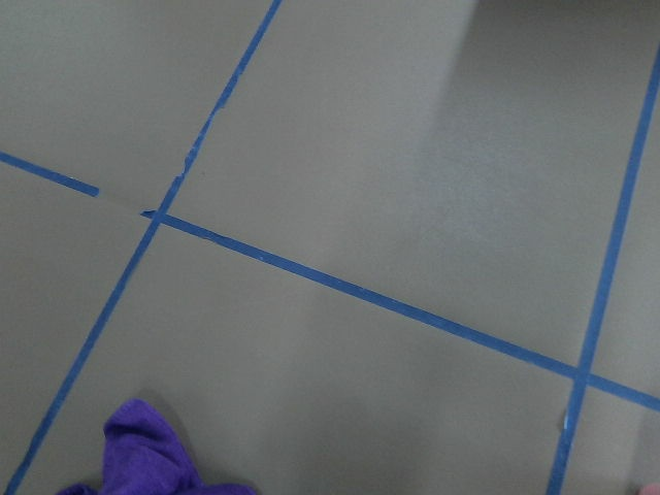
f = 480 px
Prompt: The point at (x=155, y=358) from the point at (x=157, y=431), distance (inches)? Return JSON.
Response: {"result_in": 2.6}

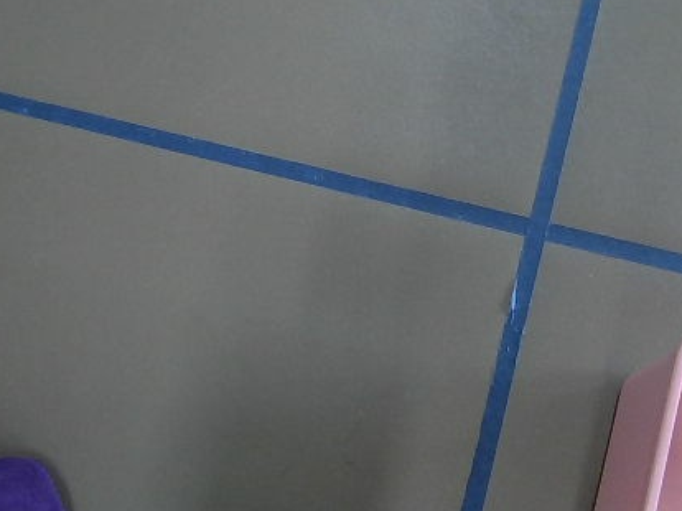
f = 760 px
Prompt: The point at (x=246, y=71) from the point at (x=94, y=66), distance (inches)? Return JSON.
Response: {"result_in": 3.4}

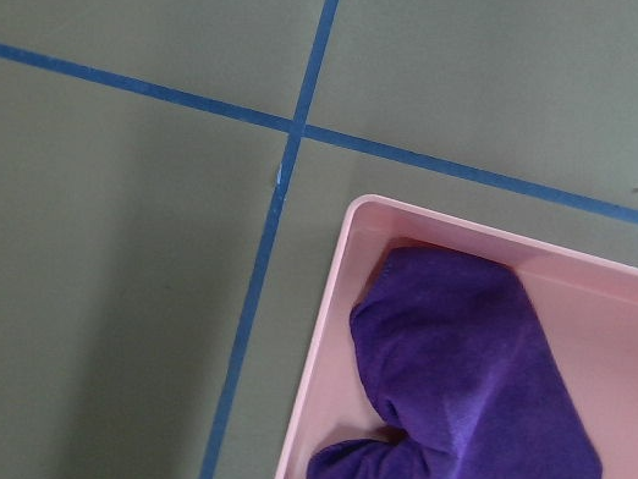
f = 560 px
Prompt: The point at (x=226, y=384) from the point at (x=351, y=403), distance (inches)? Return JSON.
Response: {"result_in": 3.6}

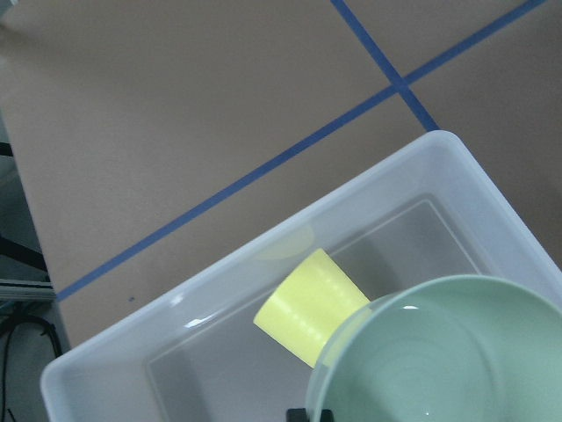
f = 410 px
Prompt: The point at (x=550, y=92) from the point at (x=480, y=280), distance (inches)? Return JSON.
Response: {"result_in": 9.0}

